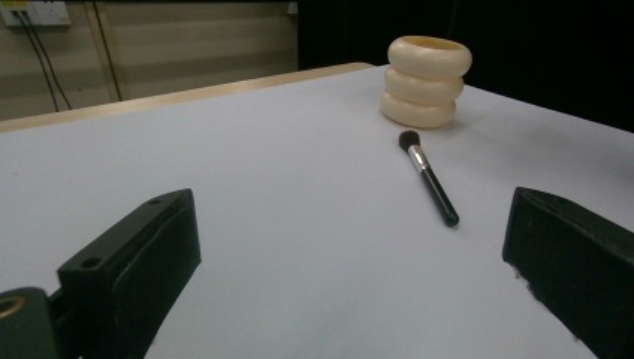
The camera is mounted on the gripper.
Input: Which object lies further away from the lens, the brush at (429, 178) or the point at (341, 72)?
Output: point at (341, 72)
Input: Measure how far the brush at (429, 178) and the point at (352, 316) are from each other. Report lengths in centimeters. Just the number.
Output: 16.3
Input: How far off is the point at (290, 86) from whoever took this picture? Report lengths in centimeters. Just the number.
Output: 52.8
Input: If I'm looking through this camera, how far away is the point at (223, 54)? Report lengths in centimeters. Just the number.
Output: 158.7
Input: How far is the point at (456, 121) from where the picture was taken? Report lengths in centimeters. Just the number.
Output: 45.7
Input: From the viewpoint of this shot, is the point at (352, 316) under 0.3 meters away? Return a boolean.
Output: True
